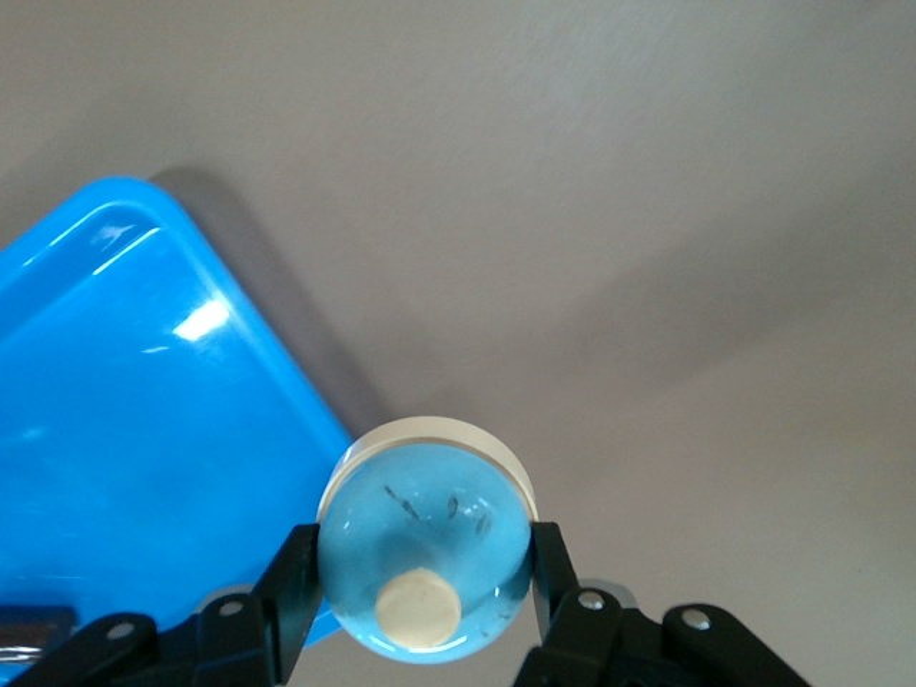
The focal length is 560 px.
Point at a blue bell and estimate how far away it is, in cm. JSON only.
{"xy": [425, 556], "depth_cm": 13.1}
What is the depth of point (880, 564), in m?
0.317
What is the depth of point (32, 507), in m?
0.342
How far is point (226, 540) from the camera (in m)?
0.338
